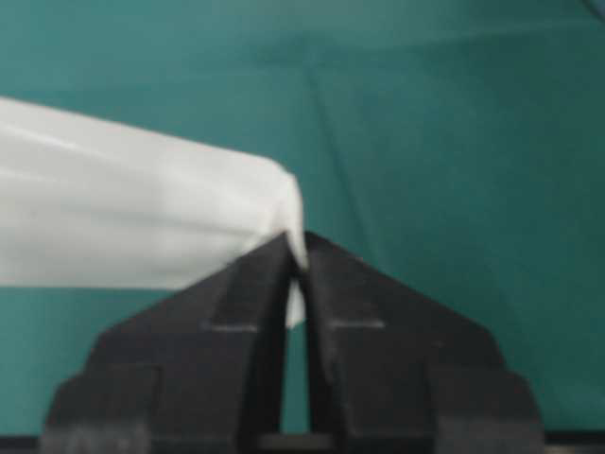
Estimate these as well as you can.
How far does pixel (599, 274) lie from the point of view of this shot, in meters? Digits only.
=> 0.294
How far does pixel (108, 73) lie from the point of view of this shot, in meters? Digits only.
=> 0.402
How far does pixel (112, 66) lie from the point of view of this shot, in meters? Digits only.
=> 0.406
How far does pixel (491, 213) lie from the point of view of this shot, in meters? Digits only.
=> 0.318
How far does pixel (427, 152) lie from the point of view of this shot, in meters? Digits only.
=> 0.350
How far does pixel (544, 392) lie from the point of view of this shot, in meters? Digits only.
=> 0.258
